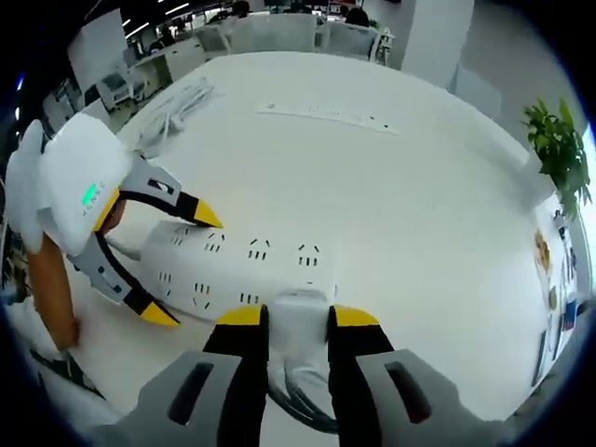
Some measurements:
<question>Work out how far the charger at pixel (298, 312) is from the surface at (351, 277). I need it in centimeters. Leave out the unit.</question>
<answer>11.0</answer>
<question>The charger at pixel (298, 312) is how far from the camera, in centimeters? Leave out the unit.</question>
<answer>9.6</answer>
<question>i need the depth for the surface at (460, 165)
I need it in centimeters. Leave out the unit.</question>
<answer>28.8</answer>
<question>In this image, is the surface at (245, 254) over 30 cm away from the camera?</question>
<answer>no</answer>
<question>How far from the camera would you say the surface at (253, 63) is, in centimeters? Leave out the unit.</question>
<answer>53.0</answer>
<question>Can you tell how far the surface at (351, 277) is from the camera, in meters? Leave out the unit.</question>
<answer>0.191</answer>
